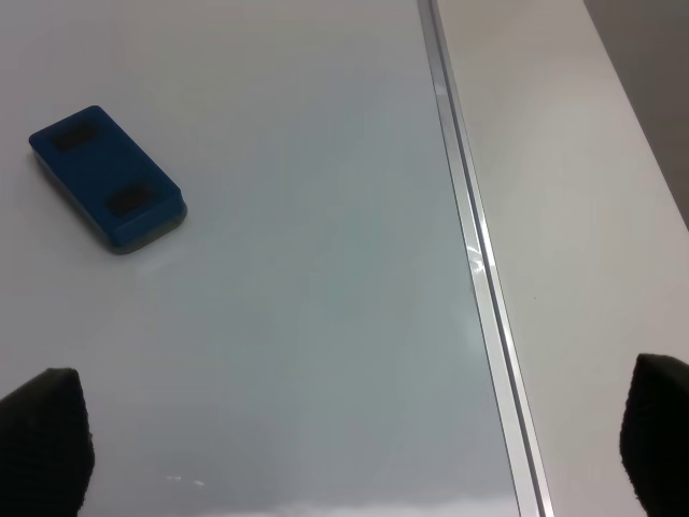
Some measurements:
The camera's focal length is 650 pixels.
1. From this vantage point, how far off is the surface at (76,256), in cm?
42.2
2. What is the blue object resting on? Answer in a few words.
a smooth, pale, shiny surface
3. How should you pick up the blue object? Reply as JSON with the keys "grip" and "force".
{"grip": "across its two long sides", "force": "gentle but firm"}
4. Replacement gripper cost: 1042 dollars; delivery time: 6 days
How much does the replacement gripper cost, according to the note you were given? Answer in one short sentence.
The replacement gripper costs 1042 dollars.
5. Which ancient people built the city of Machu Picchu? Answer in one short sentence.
Machu Picchu was built by the Inca.
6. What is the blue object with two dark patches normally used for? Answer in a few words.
wiping marks off a board
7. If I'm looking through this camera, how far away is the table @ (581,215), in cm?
46.5
